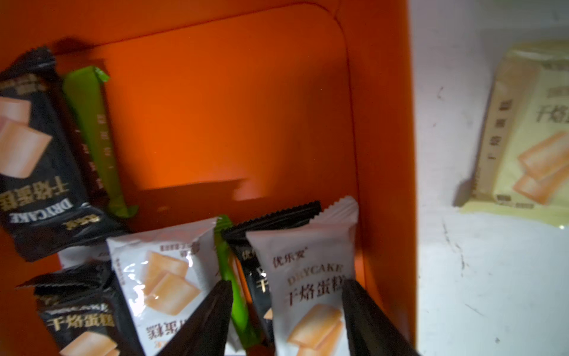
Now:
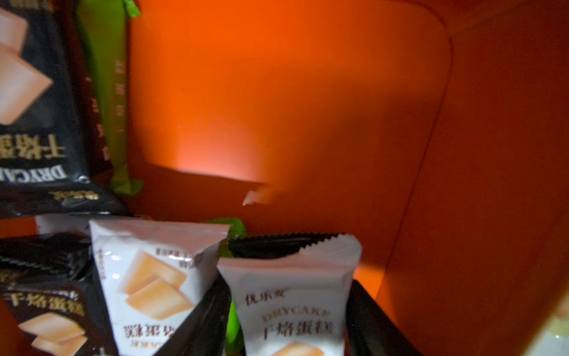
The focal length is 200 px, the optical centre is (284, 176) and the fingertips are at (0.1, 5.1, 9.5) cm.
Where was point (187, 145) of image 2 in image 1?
[165, 165]
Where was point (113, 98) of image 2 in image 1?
[99, 142]
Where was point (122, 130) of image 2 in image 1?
[112, 167]
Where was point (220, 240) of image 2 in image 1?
[212, 229]
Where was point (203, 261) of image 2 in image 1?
[201, 249]
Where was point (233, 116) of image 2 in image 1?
[193, 131]
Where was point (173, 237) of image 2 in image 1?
[172, 234]
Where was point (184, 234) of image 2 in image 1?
[181, 230]
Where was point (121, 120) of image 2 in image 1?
[110, 159]
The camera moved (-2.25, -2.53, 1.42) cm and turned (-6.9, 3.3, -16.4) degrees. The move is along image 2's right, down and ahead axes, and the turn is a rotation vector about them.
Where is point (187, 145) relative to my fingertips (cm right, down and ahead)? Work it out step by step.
Match in image 1: (165, 165)
Lens distortion: small
Without the rotation = (165, 165) rotated by (6.9, -3.3, 16.4) degrees = (158, 103)
Parallax in y = 103 - 145 = -42 px
Pixels from centre = 103 - 176 = -73 px
Depth = (focal length × move down - pixels from centre × move ahead) / parallax = (200 × (-2.53) - (-73) × 1.42) / (-42) = (-506 - (-103.66)) / (-42) = -402.34 / (-42) = 9.6 cm
Right of the camera = (x - centre x) × depth / focal length = (187 - 284) × 9.6 / 200 = -4.7 cm
Down from the camera = (y - centre y) × depth / focal length = (145 - 176) × 9.6 / 200 = -1.5 cm
From the fingertips = (right, down, depth) - fingertips = (-4.7, -1.5, 9.6) - (0.1, 5.1, 9.5) = (-4.8, -6.6, 0.1) cm
Between the fingers? no
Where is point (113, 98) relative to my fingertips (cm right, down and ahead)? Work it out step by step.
Match in image 1: (99, 142)
Lens distortion: small
Without the rotation = (99, 142) rotated by (6.9, -3.3, 16.4) degrees = (90, 55)
Parallax in y = 55 - 98 = -43 px
Pixels from centre = 55 - 176 = -121 px
Depth = (focal length × move down - pixels from centre × move ahead) / parallax = (200 × (-2.53) - (-121) × 1.42) / (-43) = (-506 - (-171.82)) / (-43) = -334.18 / (-43) = 7.8 cm
Right of the camera ≈ -6.7 cm
Down from the camera ≈ -2.8 cm
From the fingertips = (right, down, depth) - fingertips = (-6.7, -2.8, 7.8) - (0.1, 5.1, 9.5) = (-6.8, -7.9, -1.7) cm
Between the fingers? no
